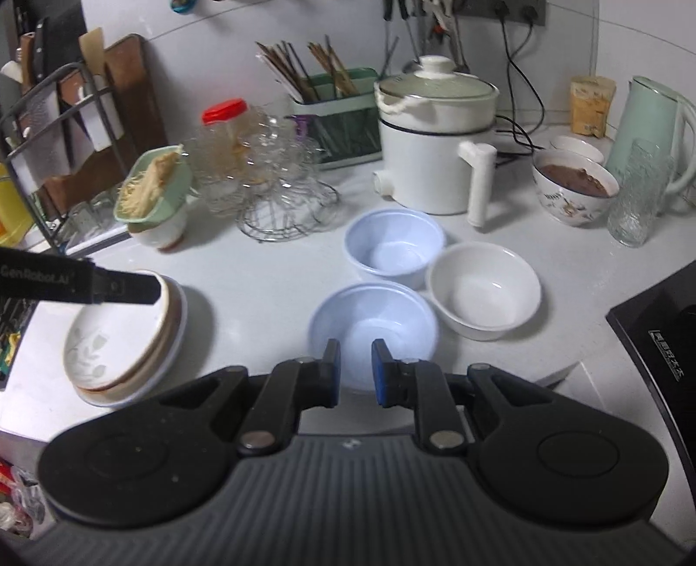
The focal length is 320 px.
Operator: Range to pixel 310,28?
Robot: Depth: 501 mm.
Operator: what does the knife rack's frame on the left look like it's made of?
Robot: dark metal wire
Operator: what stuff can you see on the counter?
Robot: bowls, plates, an electric pot, glasses, a jar, chopsticks, knives, a green jug
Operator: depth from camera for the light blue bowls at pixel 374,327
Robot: I'd estimate 338 mm.
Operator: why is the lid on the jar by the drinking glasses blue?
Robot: it's not blue, it's red
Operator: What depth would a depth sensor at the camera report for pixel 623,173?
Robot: It's about 410 mm away.
